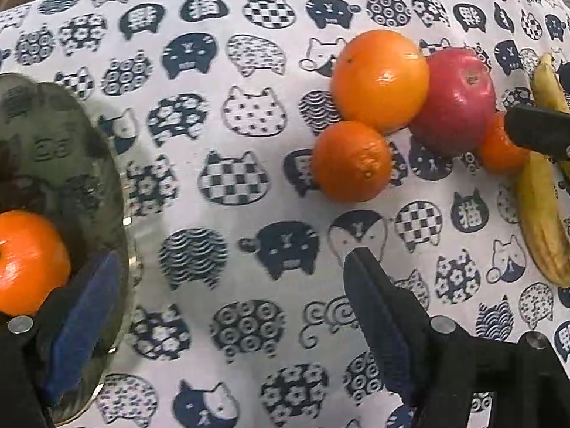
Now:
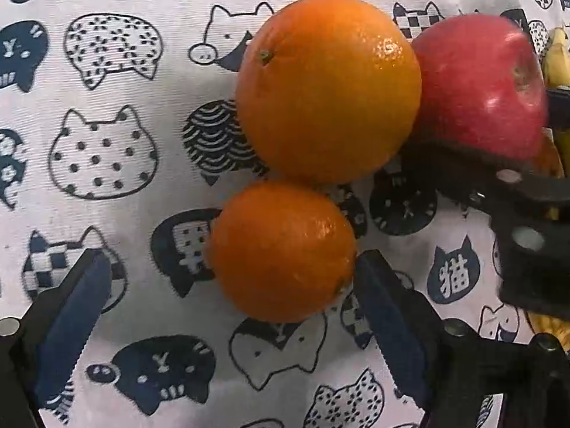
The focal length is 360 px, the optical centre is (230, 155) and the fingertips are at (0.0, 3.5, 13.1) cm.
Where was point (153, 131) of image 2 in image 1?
[283, 103]
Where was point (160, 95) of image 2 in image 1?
[285, 85]
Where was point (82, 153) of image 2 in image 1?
[242, 110]
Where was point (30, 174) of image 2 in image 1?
[209, 118]
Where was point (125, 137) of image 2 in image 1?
[267, 105]
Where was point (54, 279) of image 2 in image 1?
[223, 180]
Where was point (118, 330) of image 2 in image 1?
[261, 215]
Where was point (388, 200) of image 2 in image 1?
[420, 158]
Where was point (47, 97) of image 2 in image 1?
[218, 78]
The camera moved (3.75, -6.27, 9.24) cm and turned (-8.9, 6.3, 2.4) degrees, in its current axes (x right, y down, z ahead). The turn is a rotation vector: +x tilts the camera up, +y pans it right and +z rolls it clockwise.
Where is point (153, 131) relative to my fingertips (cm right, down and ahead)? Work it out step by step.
Match in image 1: (283, 103)
Lens distortion: small
Without the rotation = (283, 103) rotated by (8.9, -6.3, -2.4) degrees = (241, 43)
Shift in x = 241 - 153 = 88 px
Pixels from centre = 241 - 230 = 11 px
Depth = (focal length · move right - pixels from centre · move ahead) / shift = (360 · 3.75 - 11 · 9.24) / 88 = (1350 - 101.64) / 88 = 1248.36 / 88 = 14.2 cm
Right of the camera = (x - centre x) · depth / focal length = (153 - 230) · 14.2 / 360 = -3.0 cm
Down from the camera = (y - centre y) · depth / focal length = (131 - 155) · 14.2 / 360 = -0.9 cm
Offset = (right, down, depth) - fingertips = (-3.0, -0.9, 14.2) - (0.0, 3.5, 13.1) = (-3.0, -4.4, 1.1) cm
Would closing now pinch that exact spot? no
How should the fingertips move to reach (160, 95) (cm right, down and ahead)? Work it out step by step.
Match in image 1: (285, 85)
Lens distortion: small
Without the rotation = (285, 85) rotated by (8.9, -6.3, -2.4) degrees = (242, 24)
Shift in x = 242 - 160 = 82 px
Pixels from centre = 242 - 230 = 12 px
Depth = (focal length · move right - pixels from centre · move ahead) / shift = (360 · 3.75 - 12 · 9.24) / 82 = (1350 - 110.88) / 82 = 1239.12 / 82 = 15.1 cm
Right of the camera = (x - centre x) · depth / focal length = (160 - 230) · 15.1 / 360 = -2.9 cm
Down from the camera = (y - centre y) · depth / focal length = (95 - 155) · 15.1 / 360 = -2.5 cm
Offset = (right, down, depth) - fingertips = (-2.9, -2.5, 15.1) - (0.0, 3.5, 13.1) = (-2.9, -6.0, 2.0) cm
Would closing now pinch that exact spot? no
